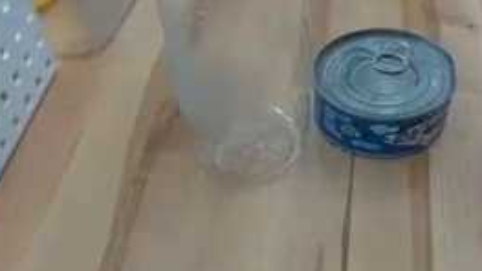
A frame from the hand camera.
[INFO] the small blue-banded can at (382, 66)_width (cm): 7.7
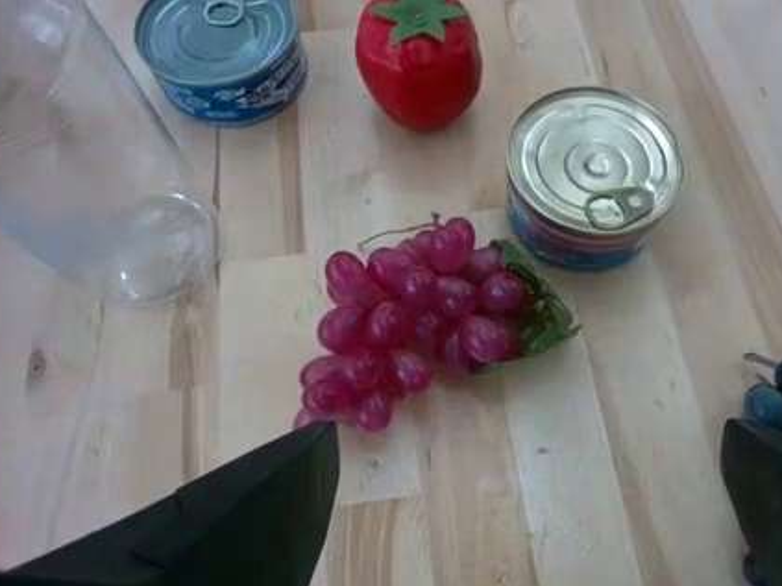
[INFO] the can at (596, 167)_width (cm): 8.3
